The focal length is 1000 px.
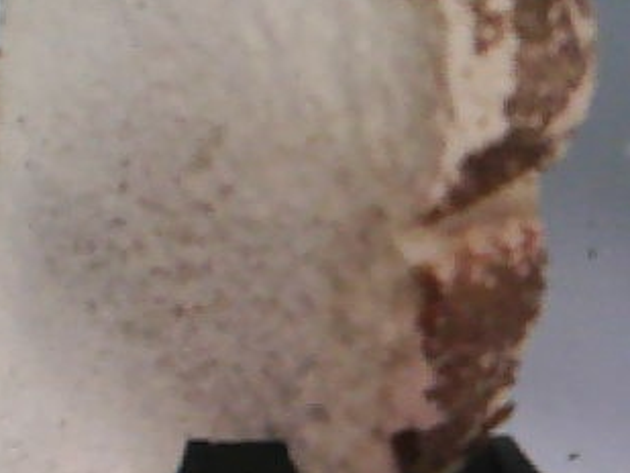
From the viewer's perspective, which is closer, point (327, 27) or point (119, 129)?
point (327, 27)

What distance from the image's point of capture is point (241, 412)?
11.0 cm

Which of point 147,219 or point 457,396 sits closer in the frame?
point 457,396

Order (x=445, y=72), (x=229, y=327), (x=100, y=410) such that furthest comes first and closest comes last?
(x=100, y=410) → (x=229, y=327) → (x=445, y=72)

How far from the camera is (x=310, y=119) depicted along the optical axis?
0.10m

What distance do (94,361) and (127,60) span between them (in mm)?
40

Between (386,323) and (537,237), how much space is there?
1.7 centimetres

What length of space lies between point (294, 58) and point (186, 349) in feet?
0.12

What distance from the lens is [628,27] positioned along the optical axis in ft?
0.45

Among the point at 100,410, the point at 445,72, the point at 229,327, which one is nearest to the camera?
the point at 445,72

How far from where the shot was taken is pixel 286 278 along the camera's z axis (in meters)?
0.10

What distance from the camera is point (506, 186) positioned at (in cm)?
9.3

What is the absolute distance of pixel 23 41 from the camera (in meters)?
0.13

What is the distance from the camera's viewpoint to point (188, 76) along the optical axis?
11.0 centimetres

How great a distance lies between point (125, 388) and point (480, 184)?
0.06 metres

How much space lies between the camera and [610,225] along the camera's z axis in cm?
14.0

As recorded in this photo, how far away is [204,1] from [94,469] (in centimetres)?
6.4

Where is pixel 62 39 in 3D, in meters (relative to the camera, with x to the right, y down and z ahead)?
(-0.032, -0.025, 0.127)

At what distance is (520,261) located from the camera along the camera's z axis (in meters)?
0.09

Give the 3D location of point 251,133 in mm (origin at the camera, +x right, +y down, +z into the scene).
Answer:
(-7, -11, 104)

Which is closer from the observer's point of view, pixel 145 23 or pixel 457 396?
pixel 457 396

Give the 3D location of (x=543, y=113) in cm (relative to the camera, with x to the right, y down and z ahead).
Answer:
(2.1, -1.1, 9.1)
